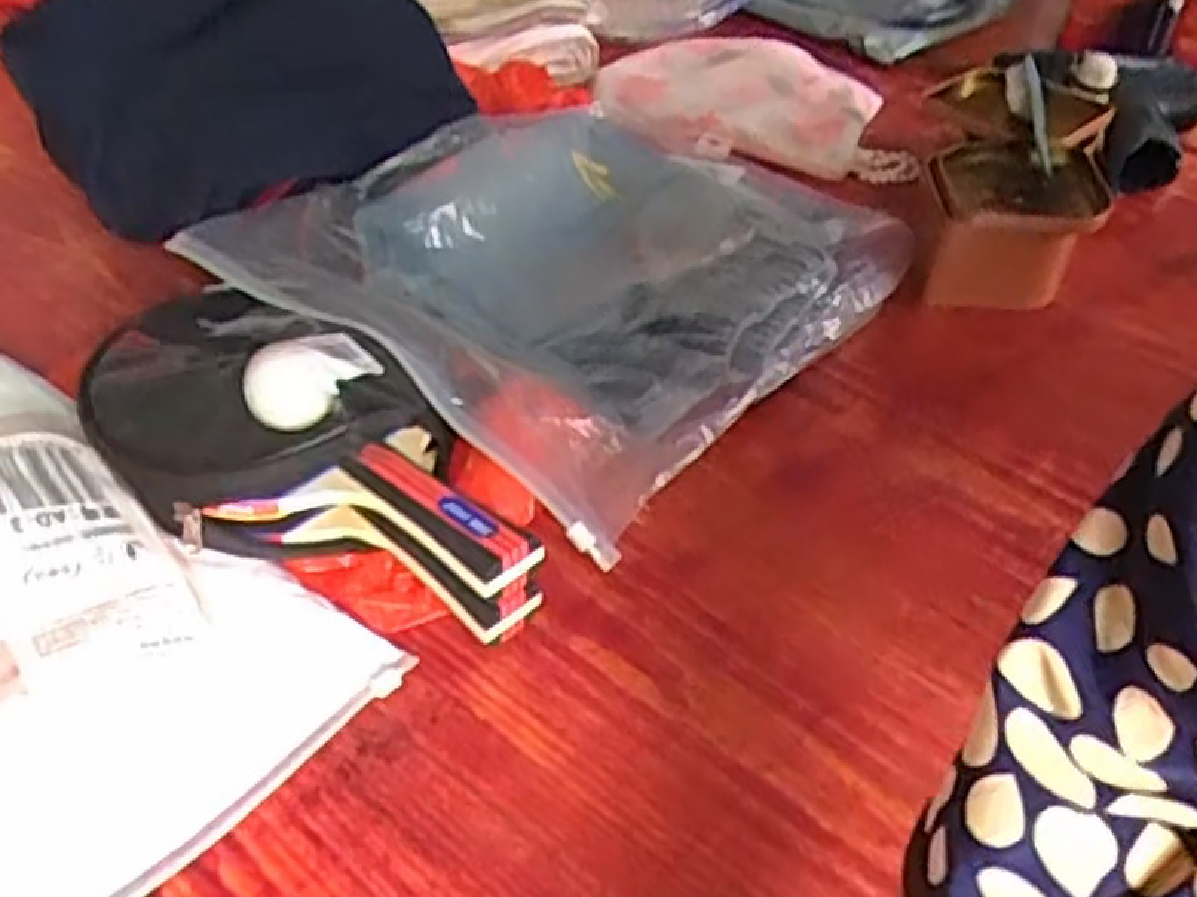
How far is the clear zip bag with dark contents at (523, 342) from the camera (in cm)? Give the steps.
Opposite edges: (168, 239), (613, 567)
Physical size ≈ 32.9 cm
Size in pixels = √((613 − 168)² + (567 − 239)²) = 553 px
Focal length ≈ 1150 px
Distance from the camera = focal length × physical size / size in pixels = 1150 × 32.9 / 553 = 68.4 cm
